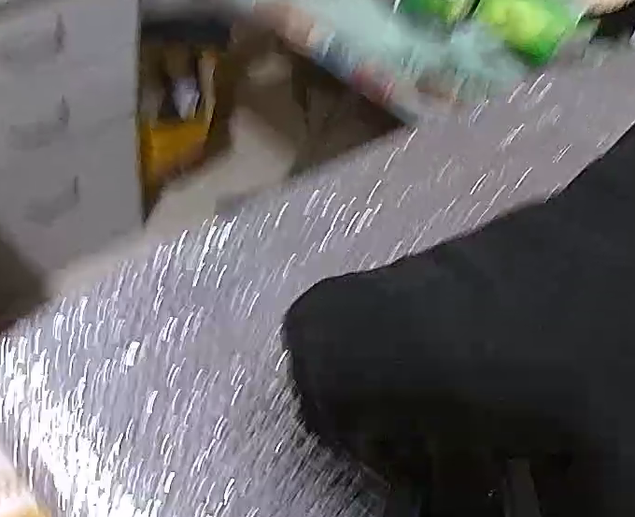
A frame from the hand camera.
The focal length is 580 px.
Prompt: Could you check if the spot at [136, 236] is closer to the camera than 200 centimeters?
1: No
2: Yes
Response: 2

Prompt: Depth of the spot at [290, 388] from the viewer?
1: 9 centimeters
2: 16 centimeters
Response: 2

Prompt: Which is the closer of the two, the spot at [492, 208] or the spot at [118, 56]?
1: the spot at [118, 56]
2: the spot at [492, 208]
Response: 2

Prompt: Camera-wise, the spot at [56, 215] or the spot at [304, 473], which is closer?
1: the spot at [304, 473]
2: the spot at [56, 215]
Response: 1

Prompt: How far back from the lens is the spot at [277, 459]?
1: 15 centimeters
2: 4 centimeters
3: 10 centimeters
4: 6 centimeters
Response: 1

